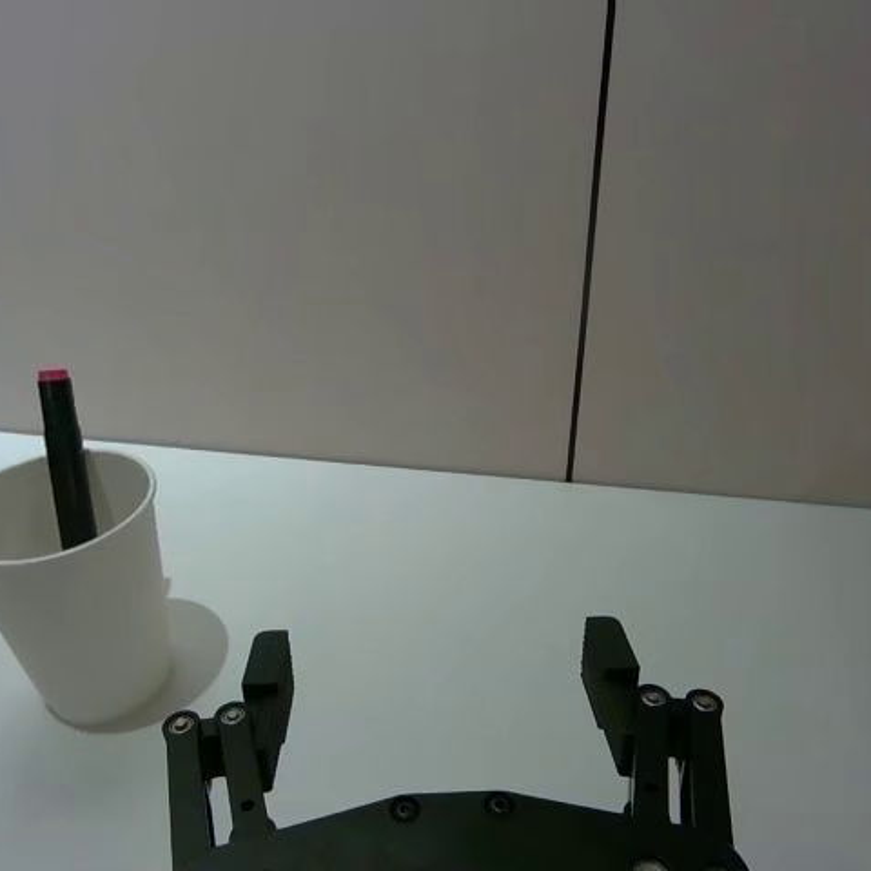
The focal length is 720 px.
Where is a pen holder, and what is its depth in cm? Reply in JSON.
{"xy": [82, 617], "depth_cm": 30.4}
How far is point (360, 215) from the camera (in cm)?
45.4
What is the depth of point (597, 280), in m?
0.44
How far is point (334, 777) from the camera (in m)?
0.33
